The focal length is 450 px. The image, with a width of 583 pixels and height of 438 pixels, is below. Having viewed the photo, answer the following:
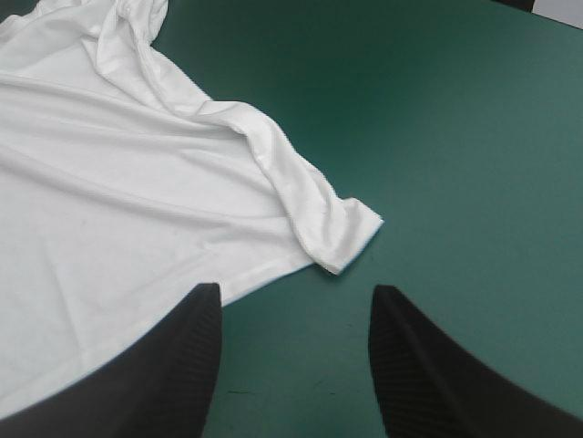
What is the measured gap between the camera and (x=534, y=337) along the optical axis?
0.377 metres

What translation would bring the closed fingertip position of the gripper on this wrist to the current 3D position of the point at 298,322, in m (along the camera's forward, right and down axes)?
(0.271, 0.005, 0.077)

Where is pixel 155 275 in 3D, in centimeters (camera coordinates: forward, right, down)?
(42.0, -12.6, 7.2)

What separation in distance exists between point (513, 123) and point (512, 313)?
0.656 ft

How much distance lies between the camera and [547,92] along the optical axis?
48.7 centimetres

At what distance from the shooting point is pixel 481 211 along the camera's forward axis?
16.91 inches

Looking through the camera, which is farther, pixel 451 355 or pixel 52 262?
pixel 52 262

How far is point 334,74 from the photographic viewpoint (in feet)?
1.702

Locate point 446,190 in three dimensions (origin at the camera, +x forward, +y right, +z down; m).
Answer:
(0.442, 0.153, -0.008)

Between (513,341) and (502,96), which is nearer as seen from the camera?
(513,341)

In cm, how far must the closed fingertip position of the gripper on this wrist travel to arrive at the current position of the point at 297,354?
27.9

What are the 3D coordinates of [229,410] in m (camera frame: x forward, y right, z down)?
(0.367, -0.050, 0.171)

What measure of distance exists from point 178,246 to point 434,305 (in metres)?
0.241

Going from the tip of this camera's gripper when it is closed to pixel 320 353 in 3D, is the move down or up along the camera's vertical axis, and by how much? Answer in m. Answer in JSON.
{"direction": "down", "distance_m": 0.099}

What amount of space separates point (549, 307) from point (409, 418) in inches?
14.21

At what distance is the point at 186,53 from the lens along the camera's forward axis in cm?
55.1

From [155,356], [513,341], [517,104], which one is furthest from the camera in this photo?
[517,104]

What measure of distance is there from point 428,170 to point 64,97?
424mm

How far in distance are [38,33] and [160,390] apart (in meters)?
0.648

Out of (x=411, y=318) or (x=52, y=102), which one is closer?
(x=411, y=318)

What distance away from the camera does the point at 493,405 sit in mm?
68

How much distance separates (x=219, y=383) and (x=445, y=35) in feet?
1.478

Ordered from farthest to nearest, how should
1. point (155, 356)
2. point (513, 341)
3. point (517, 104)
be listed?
point (517, 104) > point (513, 341) > point (155, 356)

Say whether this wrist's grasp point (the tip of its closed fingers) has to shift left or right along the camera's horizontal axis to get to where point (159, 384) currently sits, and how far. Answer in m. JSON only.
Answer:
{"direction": "left", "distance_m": 0.022}

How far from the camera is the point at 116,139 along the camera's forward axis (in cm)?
49.7

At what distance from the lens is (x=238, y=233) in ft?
1.427

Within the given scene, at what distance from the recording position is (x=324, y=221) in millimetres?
434
